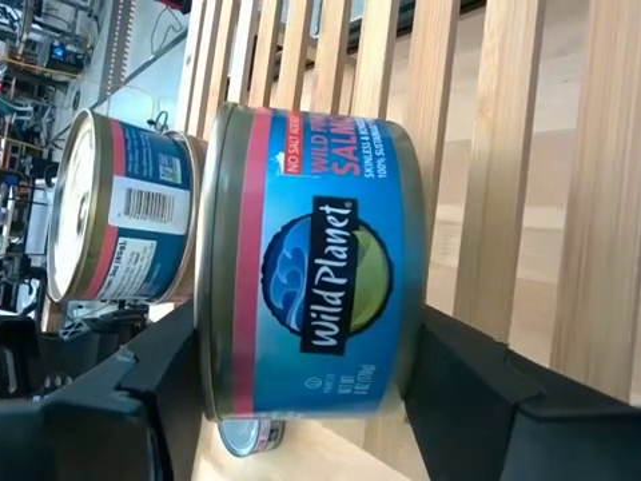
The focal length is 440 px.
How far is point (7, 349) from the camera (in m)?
0.182
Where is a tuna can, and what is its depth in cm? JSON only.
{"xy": [314, 255], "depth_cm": 8.0}
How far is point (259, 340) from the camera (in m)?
0.082
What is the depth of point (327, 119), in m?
0.096
